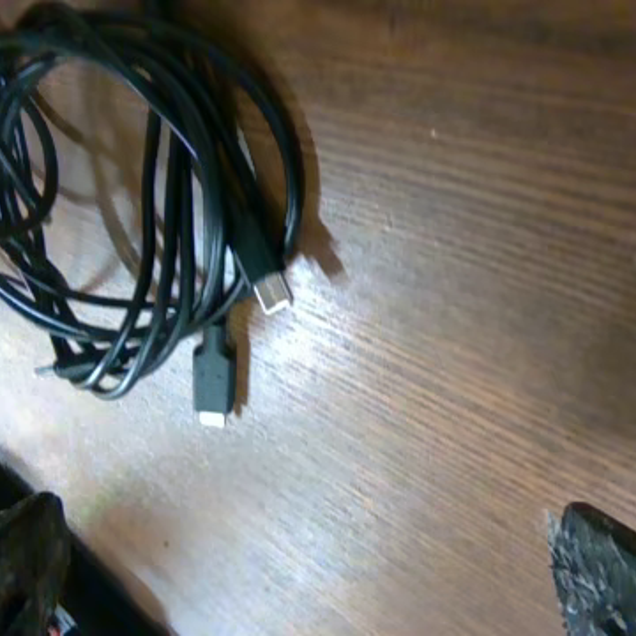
- lateral correction for the plug at pixel x=212, y=355: Left.
- forward gap from fingertips along the approach axis to the plug at pixel x=212, y=355: 3.2 inches.
